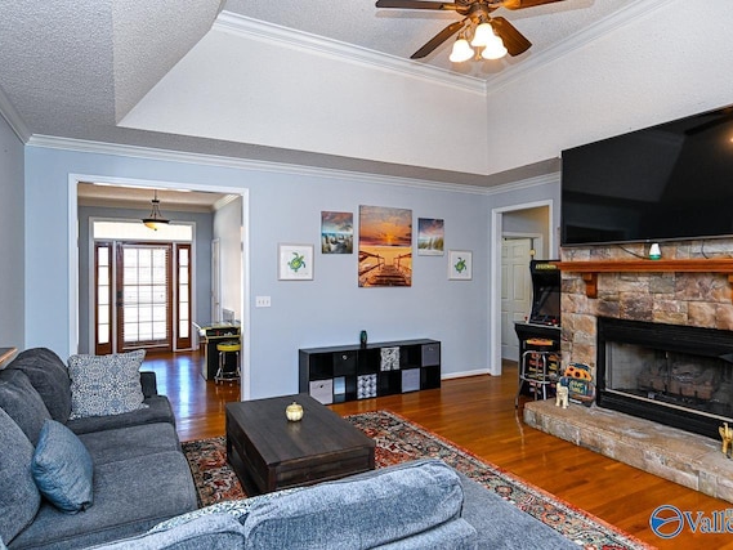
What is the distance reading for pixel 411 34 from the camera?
429 cm

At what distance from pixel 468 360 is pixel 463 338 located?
1.05ft

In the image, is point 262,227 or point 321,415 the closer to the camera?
point 321,415

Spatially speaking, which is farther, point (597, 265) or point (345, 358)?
point (345, 358)

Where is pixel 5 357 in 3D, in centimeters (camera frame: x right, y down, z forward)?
(-175, 40, 220)

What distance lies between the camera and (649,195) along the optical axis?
146 inches

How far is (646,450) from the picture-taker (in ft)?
10.7

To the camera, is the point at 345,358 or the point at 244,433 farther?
the point at 345,358

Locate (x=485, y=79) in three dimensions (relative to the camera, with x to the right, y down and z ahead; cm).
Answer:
(140, -231, 540)

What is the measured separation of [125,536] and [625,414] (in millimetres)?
3850

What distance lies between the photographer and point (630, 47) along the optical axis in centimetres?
397

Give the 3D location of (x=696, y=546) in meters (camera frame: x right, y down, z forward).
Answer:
(1.72, 1.42, 2.40)

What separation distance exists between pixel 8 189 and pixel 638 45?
5.23m

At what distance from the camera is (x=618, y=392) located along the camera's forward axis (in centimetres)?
408

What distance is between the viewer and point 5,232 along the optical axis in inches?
132

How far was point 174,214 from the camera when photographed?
8.50 meters

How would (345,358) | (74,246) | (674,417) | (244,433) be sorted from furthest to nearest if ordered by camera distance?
(345,358) → (74,246) → (674,417) → (244,433)

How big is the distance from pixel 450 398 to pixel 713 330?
2605 millimetres

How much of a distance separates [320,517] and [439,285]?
5189 mm

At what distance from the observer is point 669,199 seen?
3.56 m

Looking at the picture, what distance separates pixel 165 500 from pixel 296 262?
344cm

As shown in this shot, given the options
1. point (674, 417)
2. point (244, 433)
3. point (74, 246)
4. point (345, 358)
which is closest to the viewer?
point (244, 433)

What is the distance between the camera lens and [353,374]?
5128 mm
